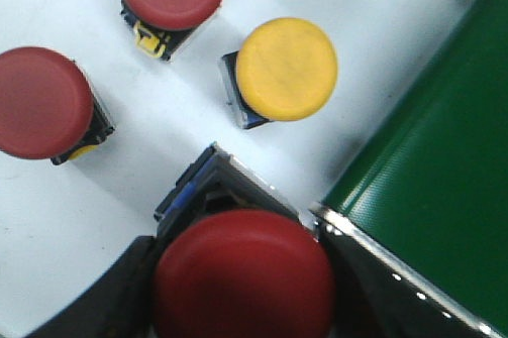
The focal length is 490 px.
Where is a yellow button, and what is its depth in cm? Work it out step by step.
Location: (287, 62)
Opposite edges: (286, 17), (286, 120)
Apparent span = 120 - 17 = 103 px
Actual span: about 3.8 cm
Distance from the camera = focal length * actual span / apparent span = 490 * 3.8 / 103 = 18.1 cm
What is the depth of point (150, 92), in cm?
24.7
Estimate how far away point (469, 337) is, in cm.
7.7
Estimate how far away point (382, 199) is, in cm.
19.3
